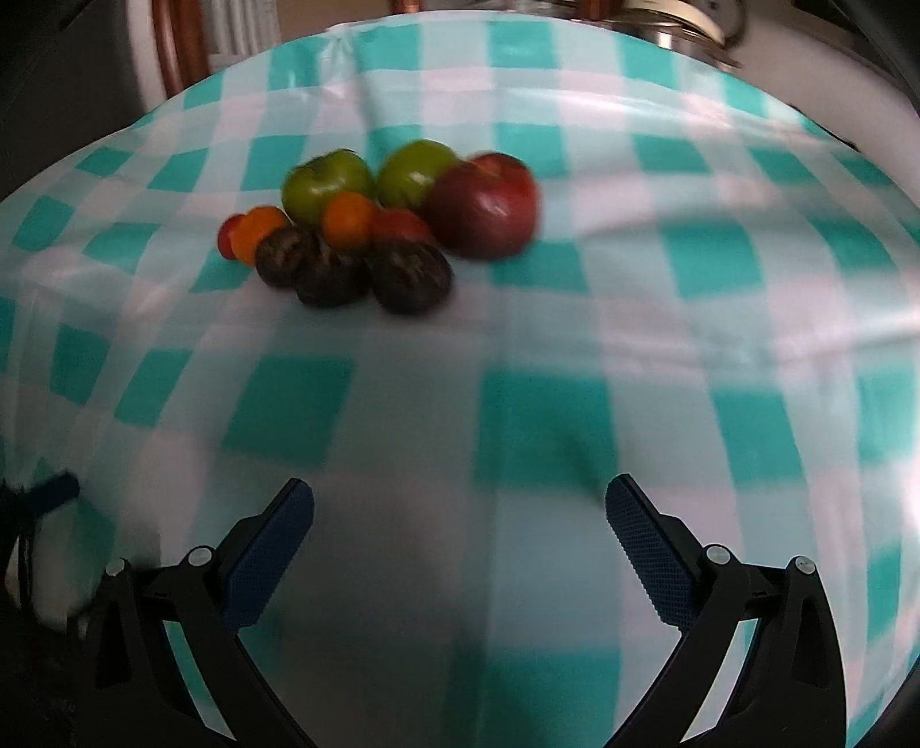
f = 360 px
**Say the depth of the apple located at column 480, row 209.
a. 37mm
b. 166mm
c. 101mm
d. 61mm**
b. 166mm

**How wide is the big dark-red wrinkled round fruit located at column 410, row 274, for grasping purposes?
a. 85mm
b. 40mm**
b. 40mm

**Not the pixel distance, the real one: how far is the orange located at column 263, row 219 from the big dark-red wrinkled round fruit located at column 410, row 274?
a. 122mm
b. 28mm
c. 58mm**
a. 122mm

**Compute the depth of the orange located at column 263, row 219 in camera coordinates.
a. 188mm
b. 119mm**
a. 188mm

